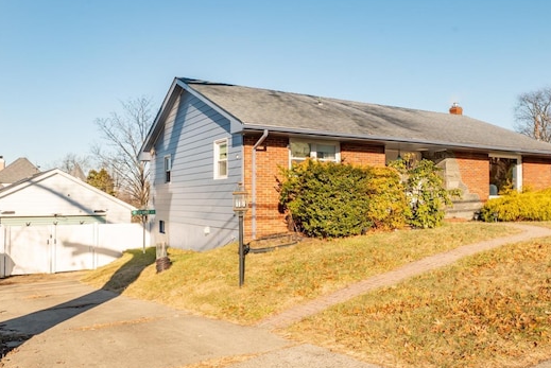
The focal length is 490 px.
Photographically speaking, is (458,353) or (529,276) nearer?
(458,353)

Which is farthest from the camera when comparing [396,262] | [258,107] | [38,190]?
[38,190]

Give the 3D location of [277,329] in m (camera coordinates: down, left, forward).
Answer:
(2.40, -0.04, 8.13)

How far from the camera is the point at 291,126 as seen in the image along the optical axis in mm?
14803

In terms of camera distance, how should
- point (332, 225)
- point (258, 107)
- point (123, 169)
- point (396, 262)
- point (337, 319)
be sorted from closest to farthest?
point (337, 319) < point (396, 262) < point (332, 225) < point (258, 107) < point (123, 169)

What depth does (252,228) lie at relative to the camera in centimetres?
1483

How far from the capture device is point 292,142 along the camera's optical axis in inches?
621

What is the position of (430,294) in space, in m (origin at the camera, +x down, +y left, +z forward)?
(1.95, -2.74, 8.55)

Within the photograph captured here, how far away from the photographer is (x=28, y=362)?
6.89 m

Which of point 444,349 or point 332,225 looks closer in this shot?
point 444,349

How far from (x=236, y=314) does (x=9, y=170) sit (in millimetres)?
39269

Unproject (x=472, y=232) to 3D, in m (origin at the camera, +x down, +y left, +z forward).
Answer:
(1.35, -5.46, 13.33)

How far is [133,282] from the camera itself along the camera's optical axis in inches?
569

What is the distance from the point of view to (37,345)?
25.8 feet

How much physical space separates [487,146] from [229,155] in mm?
10377

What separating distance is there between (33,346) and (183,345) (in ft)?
7.71

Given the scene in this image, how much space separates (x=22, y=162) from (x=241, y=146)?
35048 millimetres

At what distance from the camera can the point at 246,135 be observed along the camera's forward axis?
14912mm

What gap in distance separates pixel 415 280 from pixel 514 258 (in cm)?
238

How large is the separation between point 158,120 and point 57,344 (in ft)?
49.1

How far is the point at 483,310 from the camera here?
7.41 metres

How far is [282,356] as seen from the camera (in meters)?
6.63

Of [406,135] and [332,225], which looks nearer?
[332,225]
